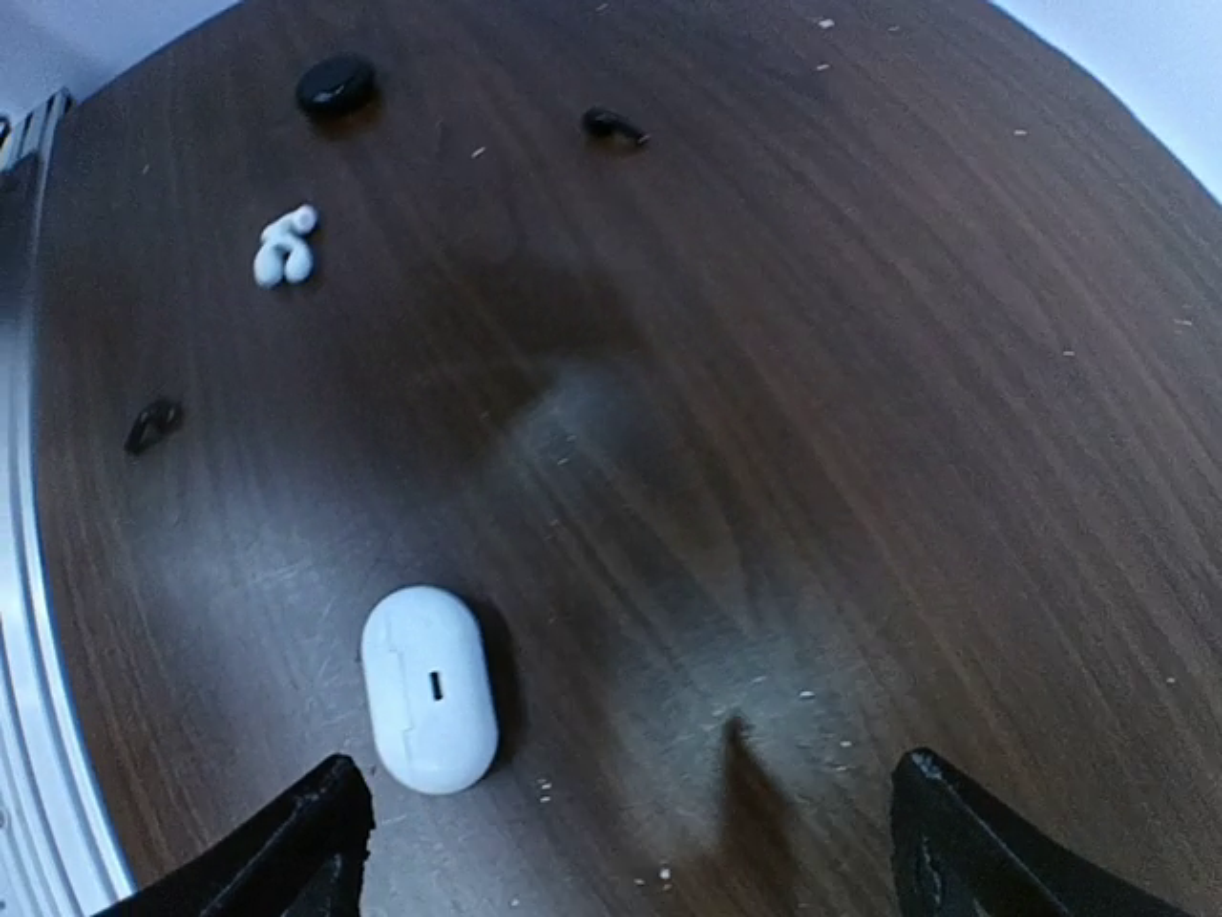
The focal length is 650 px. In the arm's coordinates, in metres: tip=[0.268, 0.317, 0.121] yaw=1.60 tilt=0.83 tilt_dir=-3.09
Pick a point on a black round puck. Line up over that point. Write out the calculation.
Black round puck: at (337, 85)
Going straight down, the gripper lands at: (642, 763)
Error right in the image ≈ -0.160 m
Error up in the image ≈ 0.329 m
Image right, in the arm's axes = (cos(yaw), sin(yaw)) = (cos(1.60), sin(1.60)) = (-0.029, 1.000)
Image up, in the arm's axes = (-sin(yaw), cos(yaw)) = (-1.000, -0.029)
Move = error right × image right + error up × image up = -0.160 × (-0.029, 1.000) + 0.329 × (-1.000, -0.029) = (-0.324, -0.170) m
New position = tip + move = (0.268, 0.317) + (-0.324, -0.170) = (-0.056, 0.147) m
Distance to move = √((-0.324)² + (-0.170)²) = 0.366 m
Lined up before the move (within 0.02 m)? 0.366 ≥ 0.02, so no
